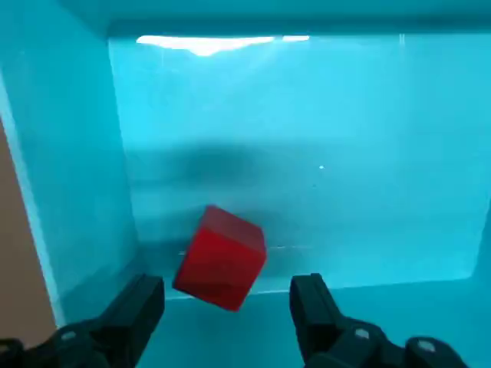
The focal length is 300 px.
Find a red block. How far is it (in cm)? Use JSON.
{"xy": [221, 257], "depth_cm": 18.6}
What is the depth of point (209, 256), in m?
0.185
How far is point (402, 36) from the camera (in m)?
0.210
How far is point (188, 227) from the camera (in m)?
0.238
